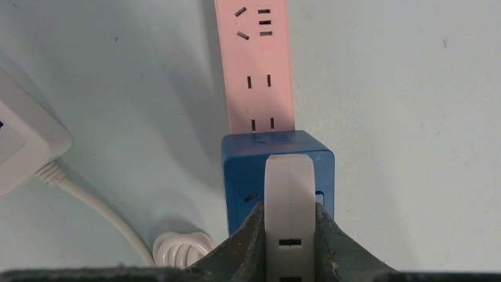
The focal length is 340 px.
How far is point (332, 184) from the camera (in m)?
0.184
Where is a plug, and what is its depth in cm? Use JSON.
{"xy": [14, 139], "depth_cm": 19.3}
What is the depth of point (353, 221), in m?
0.296
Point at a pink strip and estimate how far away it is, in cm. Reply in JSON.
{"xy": [252, 11], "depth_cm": 20.7}
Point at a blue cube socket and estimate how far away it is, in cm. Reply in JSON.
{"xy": [247, 147], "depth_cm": 18.7}
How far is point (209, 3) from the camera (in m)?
0.222
